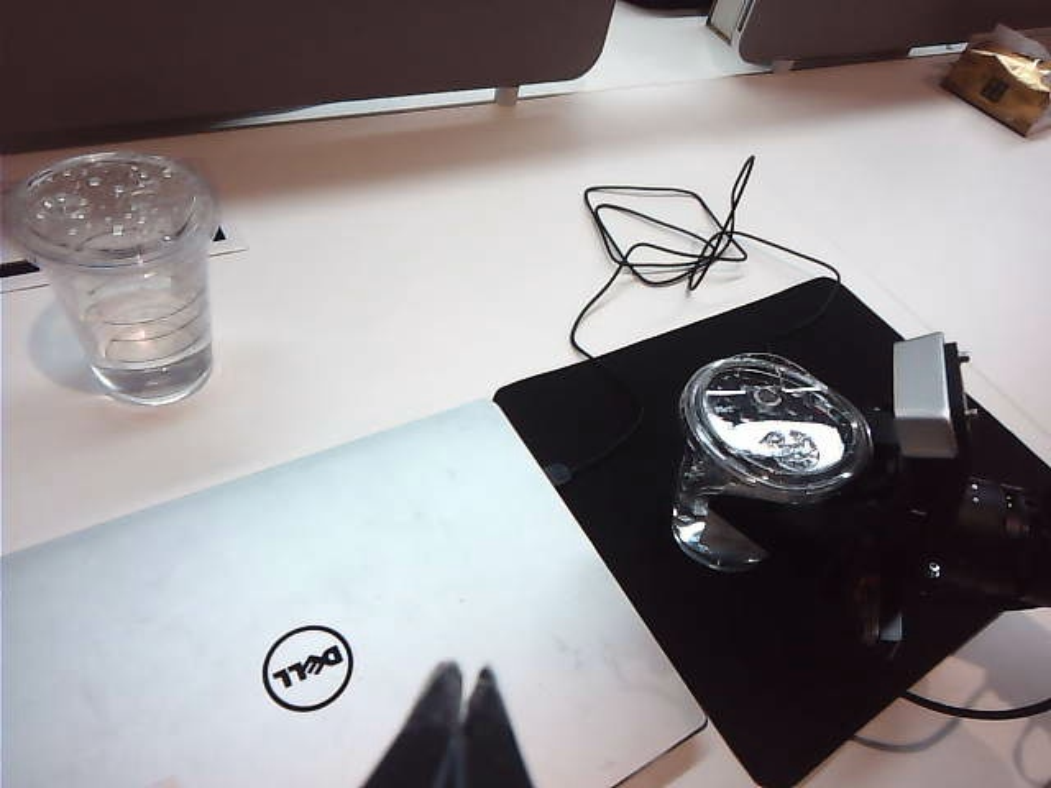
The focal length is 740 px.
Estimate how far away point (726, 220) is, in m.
0.71
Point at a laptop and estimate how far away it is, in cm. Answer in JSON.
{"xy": [250, 631], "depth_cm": 35.8}
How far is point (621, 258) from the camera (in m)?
0.64
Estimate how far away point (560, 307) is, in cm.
58.4
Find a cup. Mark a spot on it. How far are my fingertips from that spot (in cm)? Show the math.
Where the fingertips would meet: pixel (466, 694), depth ≈ 9.5 cm
Cup: pixel (115, 225), depth ≈ 37.2 cm
Forward = object depth − fingertip depth = 37.2 − 9.5 = 27.7 cm
Right of the fingertips ≈ -20.1 cm
Down from the fingertips ≈ -12.3 cm
Total distance = √(forward² + right² + down²) = √(27.7² + (-20.1)² + (-12.3)²) = 36.4 cm
